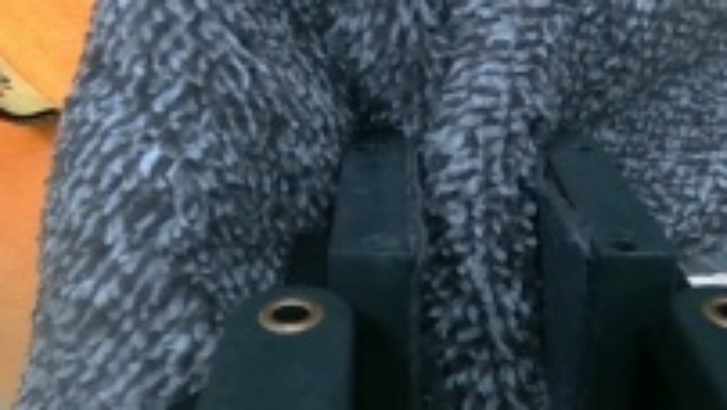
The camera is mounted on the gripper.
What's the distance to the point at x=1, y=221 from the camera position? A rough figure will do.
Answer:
Estimated at 13 cm.
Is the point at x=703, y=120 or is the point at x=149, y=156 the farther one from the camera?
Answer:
the point at x=703, y=120
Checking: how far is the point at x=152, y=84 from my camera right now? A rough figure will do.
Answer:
8 cm or so.
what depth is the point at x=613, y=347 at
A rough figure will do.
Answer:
Looks like 8 cm.
